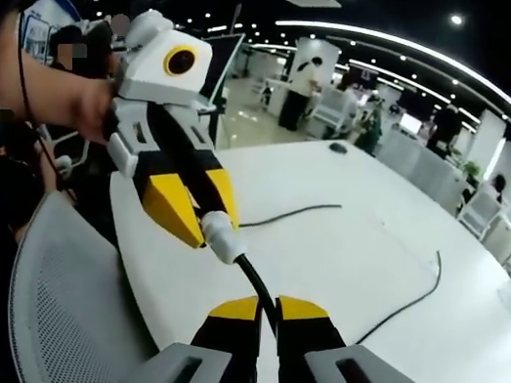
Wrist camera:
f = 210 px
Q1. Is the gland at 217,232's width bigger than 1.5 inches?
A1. Nope.

